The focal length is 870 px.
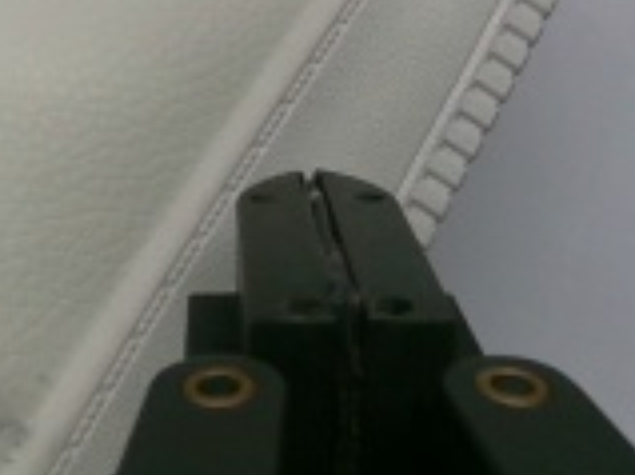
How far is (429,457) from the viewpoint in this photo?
79 millimetres

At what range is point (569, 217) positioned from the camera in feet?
0.725

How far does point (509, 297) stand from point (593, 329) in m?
0.020

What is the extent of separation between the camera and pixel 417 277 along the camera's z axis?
8.6 centimetres

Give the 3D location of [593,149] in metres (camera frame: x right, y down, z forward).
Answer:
(0.070, -0.023, 0.231)

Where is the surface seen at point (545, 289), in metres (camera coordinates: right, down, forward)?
(0.053, 0.012, 0.211)

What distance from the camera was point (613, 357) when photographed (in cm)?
20.4

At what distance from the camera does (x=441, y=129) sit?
0.136m

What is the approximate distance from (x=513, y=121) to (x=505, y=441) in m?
0.177

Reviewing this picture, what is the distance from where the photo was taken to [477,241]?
0.217m

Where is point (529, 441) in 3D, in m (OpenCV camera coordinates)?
(0.016, 0.015, 0.067)

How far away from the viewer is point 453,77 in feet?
0.454

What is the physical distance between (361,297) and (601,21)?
0.197 metres

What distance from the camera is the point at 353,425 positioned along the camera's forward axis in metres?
0.081

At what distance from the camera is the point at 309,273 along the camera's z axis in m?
0.087
